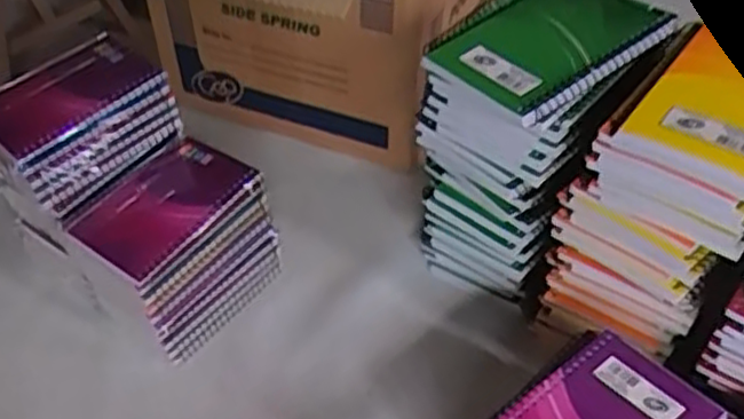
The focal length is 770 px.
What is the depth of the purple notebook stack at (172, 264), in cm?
61.8
